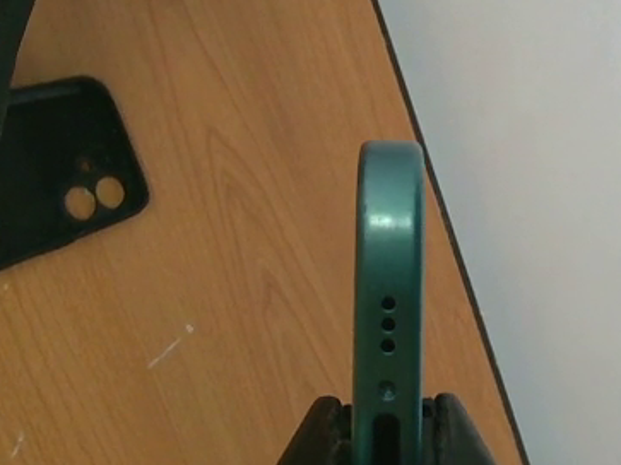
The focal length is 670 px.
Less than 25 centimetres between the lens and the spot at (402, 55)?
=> Nope
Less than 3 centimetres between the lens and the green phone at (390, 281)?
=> Nope
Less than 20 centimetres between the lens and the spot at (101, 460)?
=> Nope
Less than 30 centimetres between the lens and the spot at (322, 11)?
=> Nope
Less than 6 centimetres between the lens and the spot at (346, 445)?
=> Nope
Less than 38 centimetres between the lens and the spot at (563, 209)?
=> Nope
